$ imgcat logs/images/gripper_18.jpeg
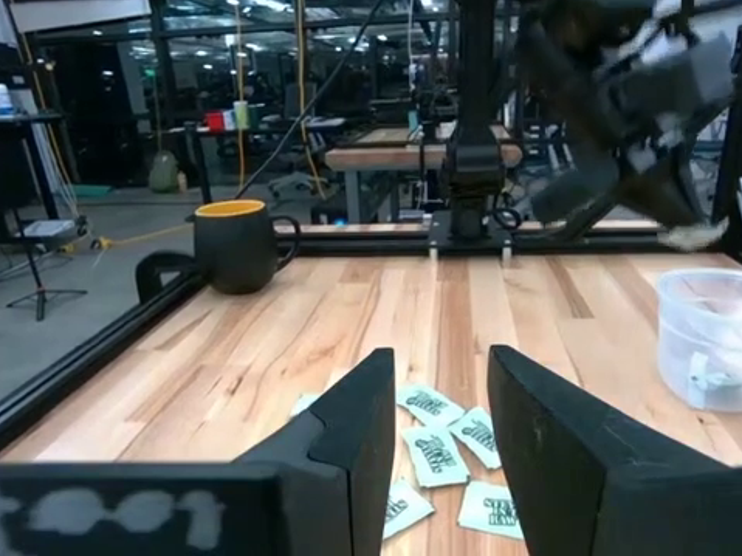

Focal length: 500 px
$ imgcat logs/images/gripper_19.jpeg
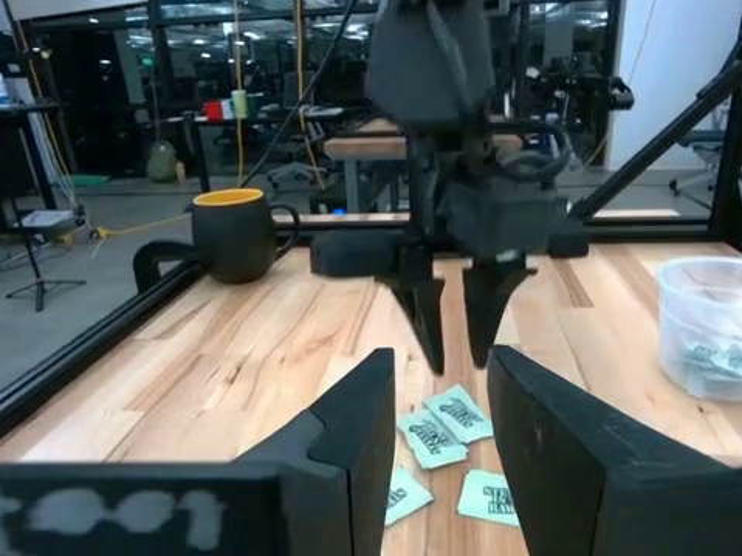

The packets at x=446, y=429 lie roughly 26.8 cm from the fingertips.
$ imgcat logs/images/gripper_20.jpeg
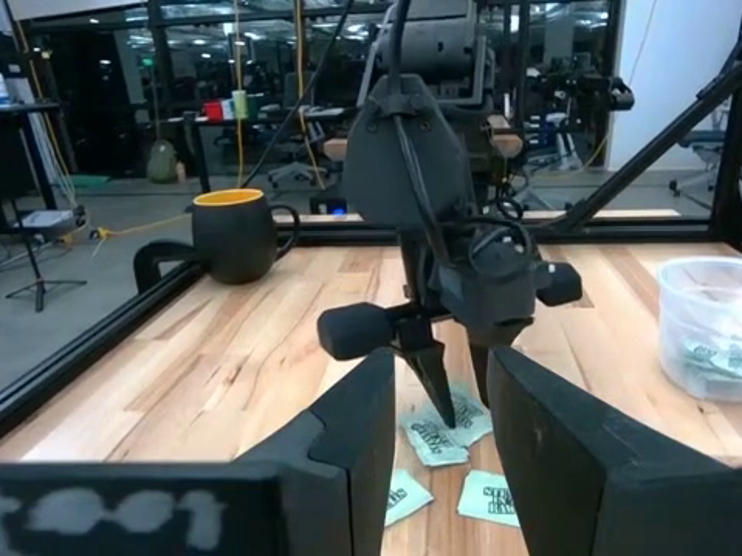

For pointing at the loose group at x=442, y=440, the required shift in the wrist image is down.
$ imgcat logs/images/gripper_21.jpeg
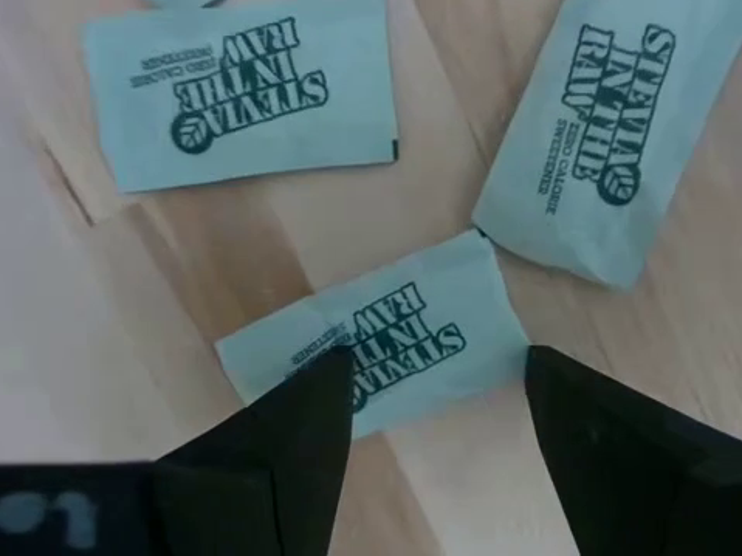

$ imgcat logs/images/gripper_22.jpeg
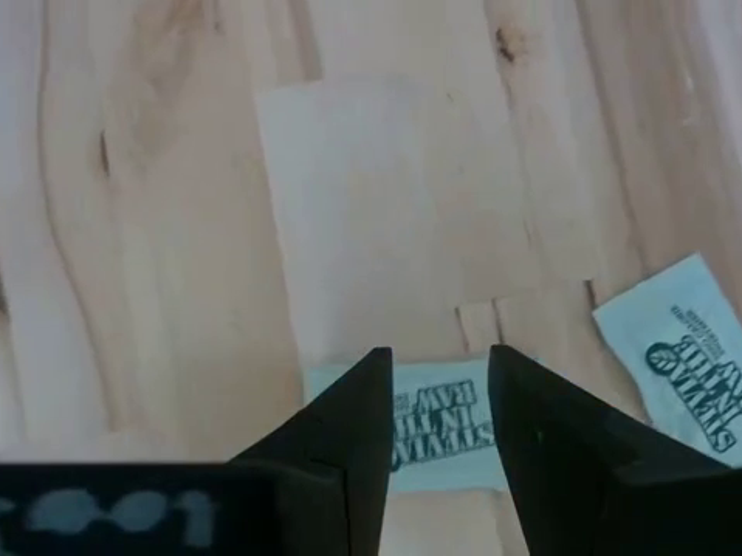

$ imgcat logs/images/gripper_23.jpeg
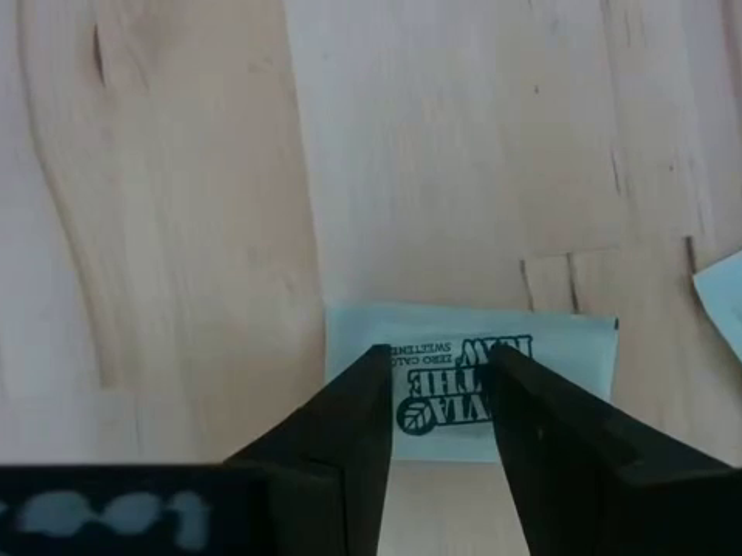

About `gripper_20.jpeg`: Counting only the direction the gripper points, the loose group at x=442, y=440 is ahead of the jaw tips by 19.6 cm.
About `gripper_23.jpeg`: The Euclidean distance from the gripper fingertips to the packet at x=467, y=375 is 0.9 cm.
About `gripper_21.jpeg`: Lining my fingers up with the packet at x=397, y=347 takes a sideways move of 1.1 cm left.
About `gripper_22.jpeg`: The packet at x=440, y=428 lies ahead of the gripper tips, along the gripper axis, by 1.5 cm.
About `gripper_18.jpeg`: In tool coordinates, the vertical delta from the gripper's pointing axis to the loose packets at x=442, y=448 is 17.6 cm down.
